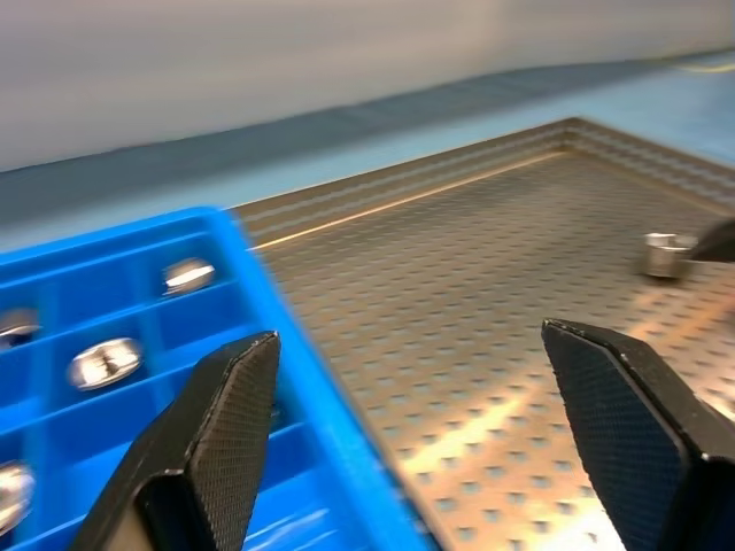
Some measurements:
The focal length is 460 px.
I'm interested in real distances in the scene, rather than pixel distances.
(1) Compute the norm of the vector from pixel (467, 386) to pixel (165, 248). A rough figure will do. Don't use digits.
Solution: twenty-one centimetres
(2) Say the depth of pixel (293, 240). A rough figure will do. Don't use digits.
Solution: thirty-eight centimetres
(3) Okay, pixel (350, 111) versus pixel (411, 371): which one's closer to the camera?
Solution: pixel (411, 371)
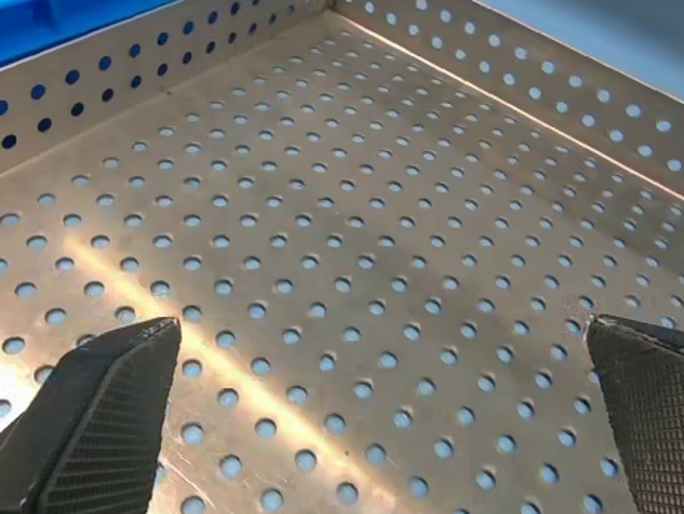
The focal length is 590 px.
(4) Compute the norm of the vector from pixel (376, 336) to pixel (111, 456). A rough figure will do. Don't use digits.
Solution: sixteen centimetres
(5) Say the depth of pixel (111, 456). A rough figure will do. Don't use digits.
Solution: seven centimetres
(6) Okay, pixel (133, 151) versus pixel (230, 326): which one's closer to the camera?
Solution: pixel (230, 326)
